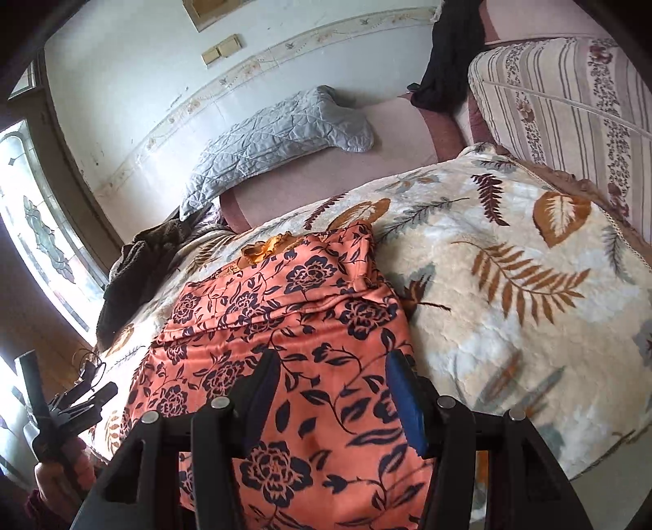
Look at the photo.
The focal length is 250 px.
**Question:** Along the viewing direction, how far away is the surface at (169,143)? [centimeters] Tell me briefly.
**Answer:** I'd say 82.7 cm.

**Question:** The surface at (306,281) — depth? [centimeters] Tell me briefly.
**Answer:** Roughly 34.7 cm from the viewpoint.

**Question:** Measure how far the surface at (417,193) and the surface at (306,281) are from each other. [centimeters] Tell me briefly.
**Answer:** Somewhere around 31.6 cm.

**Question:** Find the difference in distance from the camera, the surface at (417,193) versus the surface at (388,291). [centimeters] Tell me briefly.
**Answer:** About 18.6 cm.

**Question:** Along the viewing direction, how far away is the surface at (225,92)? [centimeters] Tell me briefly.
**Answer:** Around 70.7 cm.

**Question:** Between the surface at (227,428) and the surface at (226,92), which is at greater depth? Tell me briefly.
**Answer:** That's the surface at (226,92).

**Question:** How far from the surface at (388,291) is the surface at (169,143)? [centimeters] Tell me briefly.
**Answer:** ~117.3 cm

